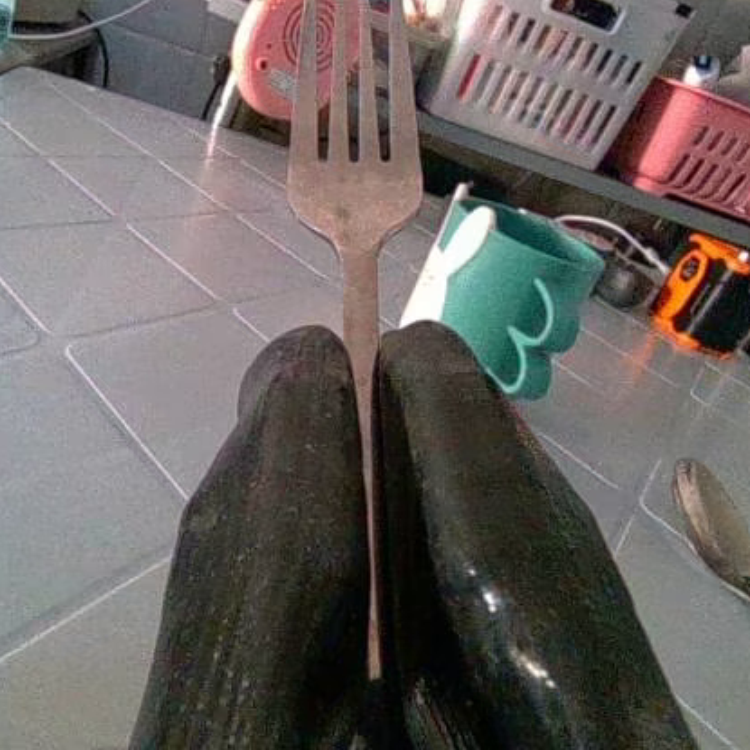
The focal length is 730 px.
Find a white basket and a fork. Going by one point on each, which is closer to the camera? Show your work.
White basket: at (548, 62), depth ~ 78.7 cm
Fork: at (360, 199), depth ~ 12.8 cm
Compare the depths: 12.8 < 78.7
Closer: fork
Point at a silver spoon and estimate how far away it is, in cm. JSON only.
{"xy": [716, 528], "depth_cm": 33.2}
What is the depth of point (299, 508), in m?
0.062
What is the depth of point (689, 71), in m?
0.803
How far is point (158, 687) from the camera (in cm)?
5.5
